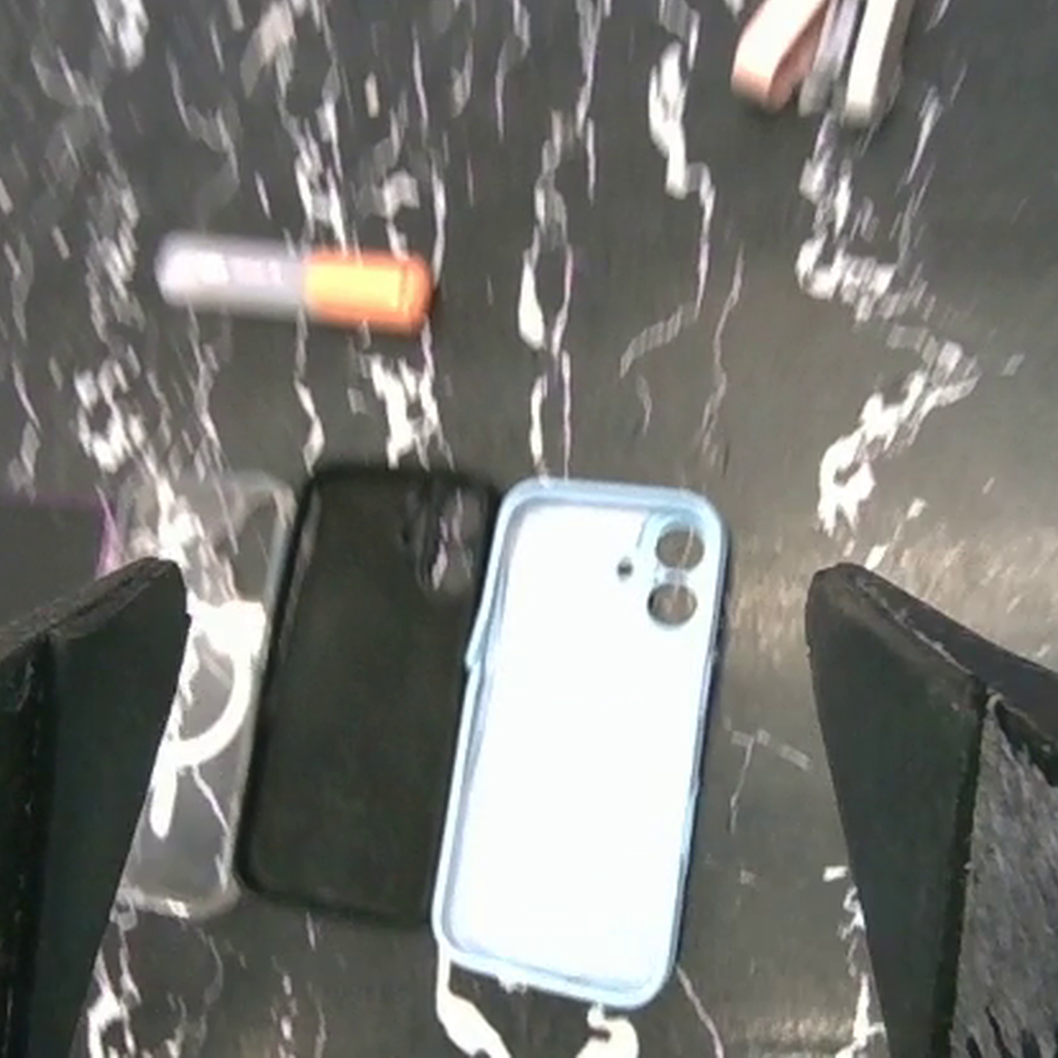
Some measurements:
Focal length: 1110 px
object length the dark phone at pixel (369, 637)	149 mm
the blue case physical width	76 mm
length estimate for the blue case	155 mm
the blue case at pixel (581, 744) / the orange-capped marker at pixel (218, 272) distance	230 mm
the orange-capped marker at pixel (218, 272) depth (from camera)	431 mm
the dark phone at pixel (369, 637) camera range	380 mm
